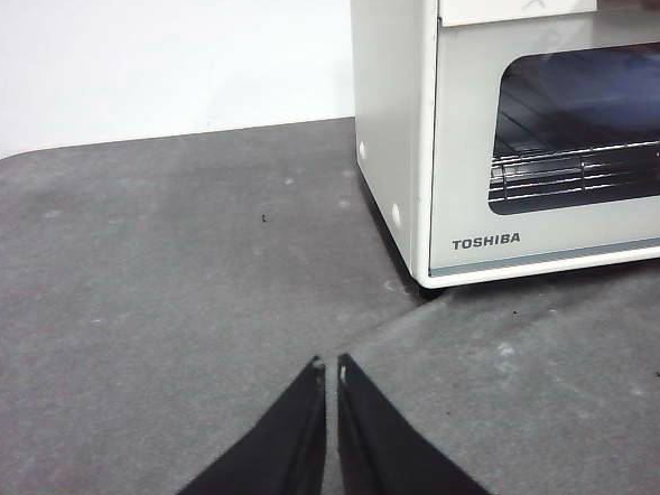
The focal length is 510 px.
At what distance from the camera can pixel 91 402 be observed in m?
0.288

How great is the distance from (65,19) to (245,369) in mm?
518

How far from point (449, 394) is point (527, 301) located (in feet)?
0.328

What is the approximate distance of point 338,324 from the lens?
0.331m

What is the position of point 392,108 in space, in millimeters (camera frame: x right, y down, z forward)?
(38, -84, 307)

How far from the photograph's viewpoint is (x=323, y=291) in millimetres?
363

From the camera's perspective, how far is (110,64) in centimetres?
62.8

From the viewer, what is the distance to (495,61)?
0.248 metres

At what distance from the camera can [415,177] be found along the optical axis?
28.0 cm

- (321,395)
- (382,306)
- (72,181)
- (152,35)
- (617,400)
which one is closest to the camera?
(321,395)

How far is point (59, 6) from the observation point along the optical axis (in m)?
0.590

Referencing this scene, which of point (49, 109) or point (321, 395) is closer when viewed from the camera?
point (321, 395)

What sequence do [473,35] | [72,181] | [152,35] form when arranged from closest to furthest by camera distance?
[473,35], [72,181], [152,35]

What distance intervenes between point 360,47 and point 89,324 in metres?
0.275

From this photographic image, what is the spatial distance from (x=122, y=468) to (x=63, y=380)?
85 mm

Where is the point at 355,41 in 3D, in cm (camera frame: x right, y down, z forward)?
(2.0, -15.9, 39.6)

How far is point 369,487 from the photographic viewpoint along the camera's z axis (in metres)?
0.073

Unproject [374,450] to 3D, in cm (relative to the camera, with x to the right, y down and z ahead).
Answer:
(0.7, 3.1, 7.7)

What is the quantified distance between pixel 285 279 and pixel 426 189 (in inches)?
5.61

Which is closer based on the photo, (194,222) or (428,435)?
(428,435)

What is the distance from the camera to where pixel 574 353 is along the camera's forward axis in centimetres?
29.5

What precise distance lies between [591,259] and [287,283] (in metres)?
0.203

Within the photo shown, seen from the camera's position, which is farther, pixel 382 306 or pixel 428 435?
pixel 382 306
